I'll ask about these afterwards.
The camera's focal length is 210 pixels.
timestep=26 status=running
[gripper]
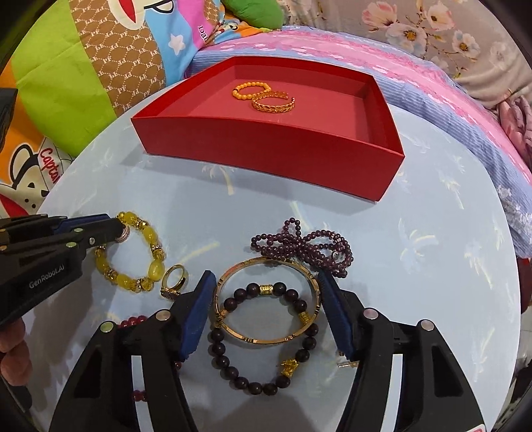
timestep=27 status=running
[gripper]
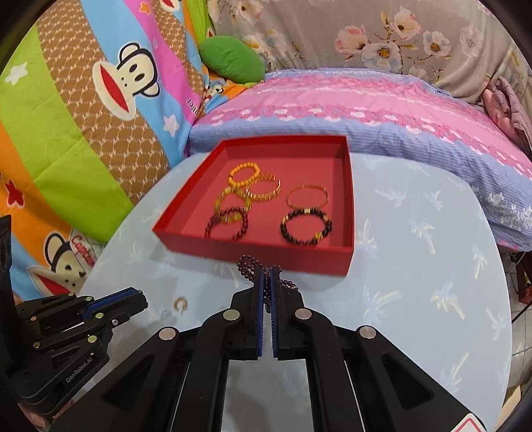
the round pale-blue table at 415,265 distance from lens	18.7cm.
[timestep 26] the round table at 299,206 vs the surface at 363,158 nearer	The surface at 363,158.
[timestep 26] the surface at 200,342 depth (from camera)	10.2cm.
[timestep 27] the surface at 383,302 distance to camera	17.3cm.
